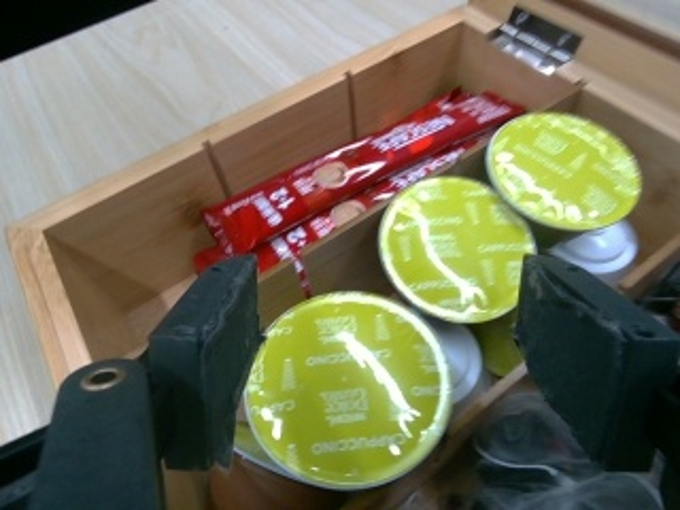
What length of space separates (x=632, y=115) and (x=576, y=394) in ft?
0.487

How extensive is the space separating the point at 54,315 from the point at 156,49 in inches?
11.63

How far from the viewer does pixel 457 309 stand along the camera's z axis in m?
0.144

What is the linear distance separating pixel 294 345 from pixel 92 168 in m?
0.240

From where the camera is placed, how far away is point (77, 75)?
1.183 ft

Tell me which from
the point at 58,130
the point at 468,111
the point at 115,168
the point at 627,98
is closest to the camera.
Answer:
the point at 627,98

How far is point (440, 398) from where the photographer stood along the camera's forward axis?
11.4cm

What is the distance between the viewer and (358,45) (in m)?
0.348

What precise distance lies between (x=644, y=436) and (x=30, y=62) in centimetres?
46.8

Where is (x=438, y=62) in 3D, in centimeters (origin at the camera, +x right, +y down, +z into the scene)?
(4.9, -9.6, 22.9)

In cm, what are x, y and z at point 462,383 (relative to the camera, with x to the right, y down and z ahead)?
(4.2, 4.4, 15.7)

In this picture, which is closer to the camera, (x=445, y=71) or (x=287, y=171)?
(x=287, y=171)

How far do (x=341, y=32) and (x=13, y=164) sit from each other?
0.822 feet

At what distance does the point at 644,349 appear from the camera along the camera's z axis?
61 millimetres

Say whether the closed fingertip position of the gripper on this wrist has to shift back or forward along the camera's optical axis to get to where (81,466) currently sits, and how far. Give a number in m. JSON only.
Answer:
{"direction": "back", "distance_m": 0.063}

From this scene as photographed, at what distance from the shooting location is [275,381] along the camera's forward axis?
0.120 meters

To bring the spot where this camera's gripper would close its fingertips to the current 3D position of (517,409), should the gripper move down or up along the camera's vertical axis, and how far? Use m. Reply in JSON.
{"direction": "down", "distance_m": 0.038}

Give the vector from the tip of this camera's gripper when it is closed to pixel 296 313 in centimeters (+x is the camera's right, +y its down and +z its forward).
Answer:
(-2.3, 1.0, 1.9)

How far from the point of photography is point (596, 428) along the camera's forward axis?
65 mm

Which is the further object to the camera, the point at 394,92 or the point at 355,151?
the point at 394,92

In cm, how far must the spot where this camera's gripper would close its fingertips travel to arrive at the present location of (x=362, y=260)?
5.9

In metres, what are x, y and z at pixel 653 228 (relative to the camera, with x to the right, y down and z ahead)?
(0.130, -0.011, 0.188)

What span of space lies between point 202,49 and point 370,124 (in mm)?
206

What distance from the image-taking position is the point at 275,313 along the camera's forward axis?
0.162 metres

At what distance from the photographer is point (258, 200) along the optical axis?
19.3 centimetres

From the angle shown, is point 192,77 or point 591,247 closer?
point 591,247

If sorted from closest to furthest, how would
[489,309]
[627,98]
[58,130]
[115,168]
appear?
1. [489,309]
2. [627,98]
3. [115,168]
4. [58,130]
